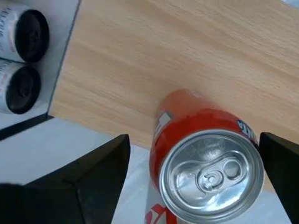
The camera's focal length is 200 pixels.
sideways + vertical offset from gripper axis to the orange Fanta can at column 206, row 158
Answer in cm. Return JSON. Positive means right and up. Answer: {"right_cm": 0.6, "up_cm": -0.4}
